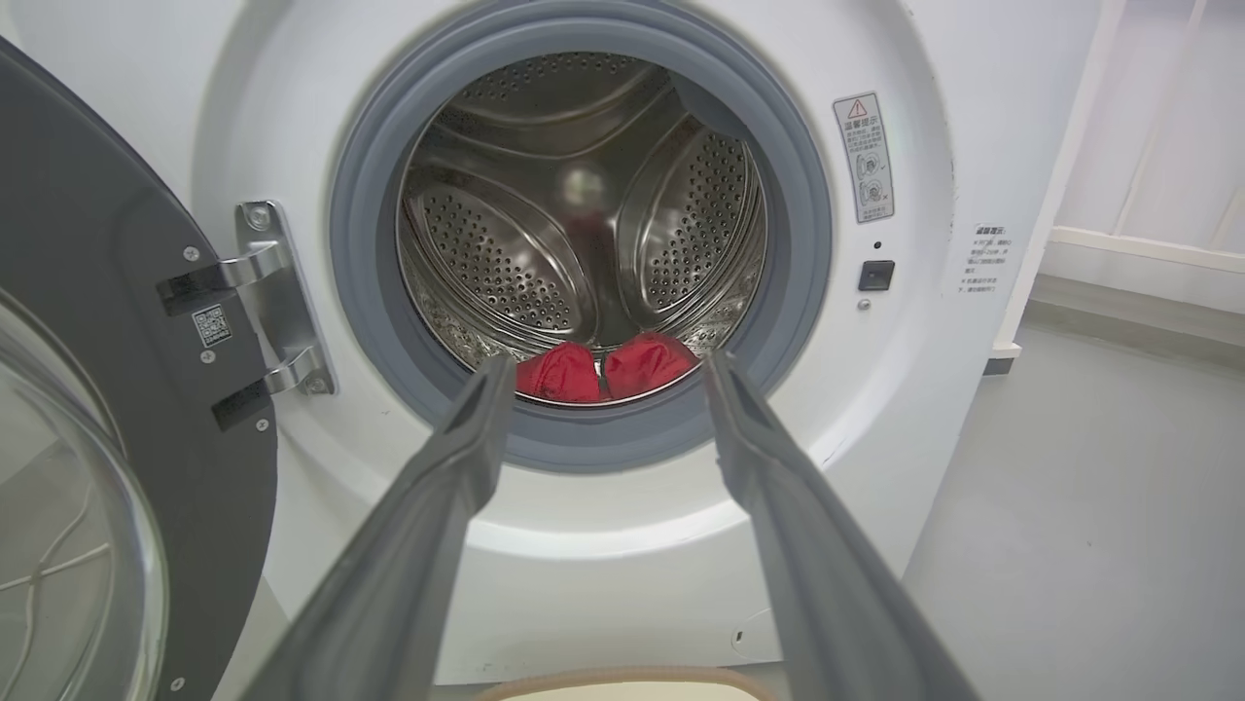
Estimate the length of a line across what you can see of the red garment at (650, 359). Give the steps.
True size ≈ 9.7 cm
Edges: (607, 382), (683, 343)
Apparent size = √((683 − 607)² + (382 − 343)²) = 85 px
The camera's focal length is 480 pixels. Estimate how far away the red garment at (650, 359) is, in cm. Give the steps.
Depth = focal length × true size ÷ apparent size = 480 × 9.7 ÷ 85 = 54.8 cm
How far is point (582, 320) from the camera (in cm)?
77.8
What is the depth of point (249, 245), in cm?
30.4
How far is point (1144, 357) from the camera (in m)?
1.126
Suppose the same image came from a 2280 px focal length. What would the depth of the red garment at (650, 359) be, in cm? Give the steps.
Depth = focal length × true size ÷ apparent size = 2280 × 9.7 ÷ 85 = 260.2 cm
